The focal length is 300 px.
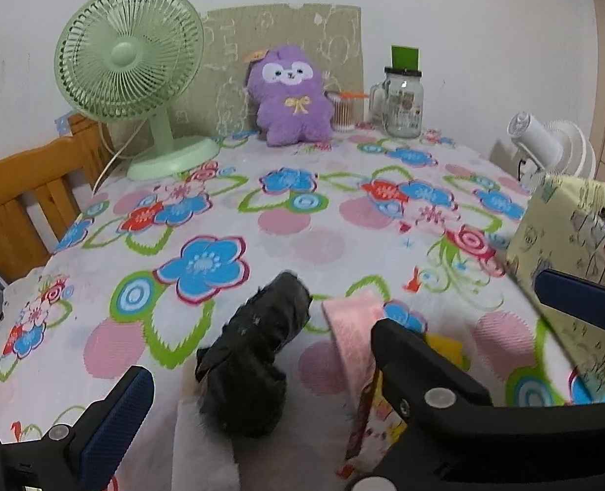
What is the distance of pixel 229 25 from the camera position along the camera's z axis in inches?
18.67

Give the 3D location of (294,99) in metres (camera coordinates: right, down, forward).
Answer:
(-0.009, -0.253, 0.480)

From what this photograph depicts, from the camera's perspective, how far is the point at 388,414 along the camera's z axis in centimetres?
11.9

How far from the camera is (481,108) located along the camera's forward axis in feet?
2.236

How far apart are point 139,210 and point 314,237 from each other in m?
0.240

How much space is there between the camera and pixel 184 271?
0.250 meters

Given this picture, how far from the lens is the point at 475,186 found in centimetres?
38.0

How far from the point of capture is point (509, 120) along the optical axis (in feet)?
2.340

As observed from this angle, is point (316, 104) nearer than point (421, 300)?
No

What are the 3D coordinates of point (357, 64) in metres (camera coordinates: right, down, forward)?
(0.128, -0.404, 0.577)

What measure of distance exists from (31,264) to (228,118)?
0.662 metres

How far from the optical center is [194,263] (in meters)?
0.259

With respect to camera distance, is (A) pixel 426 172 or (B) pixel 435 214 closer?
(B) pixel 435 214

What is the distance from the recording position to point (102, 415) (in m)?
0.066

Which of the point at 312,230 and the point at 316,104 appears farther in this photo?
the point at 316,104

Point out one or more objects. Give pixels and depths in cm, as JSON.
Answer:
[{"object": "folded white cloth", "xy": [203, 463], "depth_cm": 10.7}, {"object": "pink packet", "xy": [352, 333], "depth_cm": 18.2}, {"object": "floral tablecloth", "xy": [298, 235], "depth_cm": 28.6}]

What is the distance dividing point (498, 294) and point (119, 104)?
0.490m

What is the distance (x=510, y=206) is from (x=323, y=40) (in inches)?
18.99
